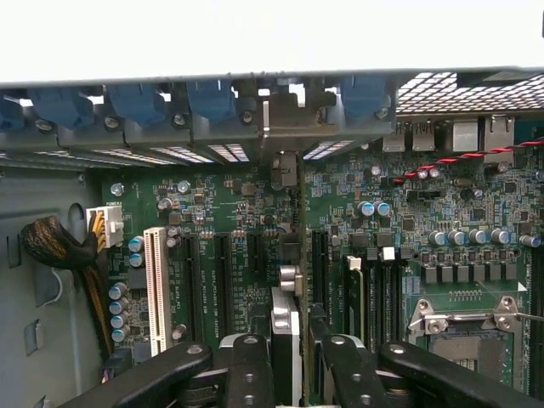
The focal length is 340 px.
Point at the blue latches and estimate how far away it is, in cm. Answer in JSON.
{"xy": [208, 101], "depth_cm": 9.0}
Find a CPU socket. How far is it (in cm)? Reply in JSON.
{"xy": [467, 331], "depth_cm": 21.8}
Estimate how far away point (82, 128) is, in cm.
10.0
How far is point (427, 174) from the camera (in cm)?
20.3
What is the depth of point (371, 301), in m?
0.215
